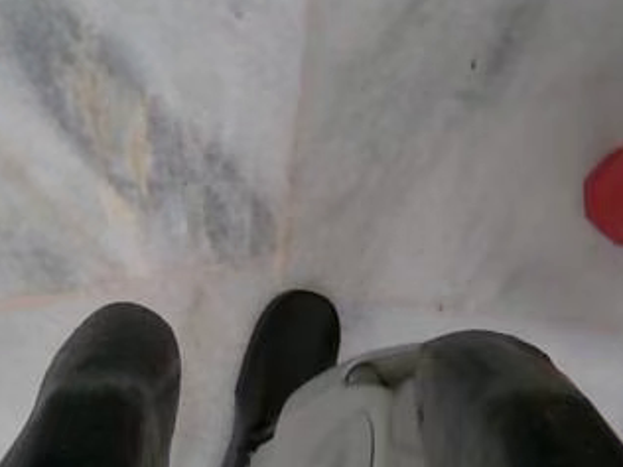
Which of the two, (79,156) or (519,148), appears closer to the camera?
(79,156)

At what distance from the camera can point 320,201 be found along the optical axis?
64.3 centimetres

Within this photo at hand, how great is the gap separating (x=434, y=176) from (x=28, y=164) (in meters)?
0.317

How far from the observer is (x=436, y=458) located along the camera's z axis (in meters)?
0.091

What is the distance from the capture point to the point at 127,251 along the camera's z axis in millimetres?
610

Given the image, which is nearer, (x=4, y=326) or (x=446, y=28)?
(x=4, y=326)

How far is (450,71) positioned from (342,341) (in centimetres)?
23.4

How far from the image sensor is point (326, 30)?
0.655m

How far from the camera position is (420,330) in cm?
65.2

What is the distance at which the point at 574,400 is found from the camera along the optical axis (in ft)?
0.252

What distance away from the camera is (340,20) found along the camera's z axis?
65.8 cm

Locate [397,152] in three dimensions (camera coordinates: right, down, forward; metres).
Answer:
(0.066, -0.062, 0.659)

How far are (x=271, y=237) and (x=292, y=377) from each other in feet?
0.366

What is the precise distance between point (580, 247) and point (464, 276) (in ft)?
0.340

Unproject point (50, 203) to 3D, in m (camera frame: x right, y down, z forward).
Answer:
(-0.198, -0.022, 0.602)

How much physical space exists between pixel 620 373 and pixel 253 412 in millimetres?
314

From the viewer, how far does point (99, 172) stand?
24.07 inches

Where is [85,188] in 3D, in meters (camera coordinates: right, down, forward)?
(-0.172, -0.034, 0.608)

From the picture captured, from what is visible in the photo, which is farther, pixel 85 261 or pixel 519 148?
pixel 519 148

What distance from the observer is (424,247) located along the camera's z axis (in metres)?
0.657

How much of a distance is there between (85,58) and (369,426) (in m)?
0.426
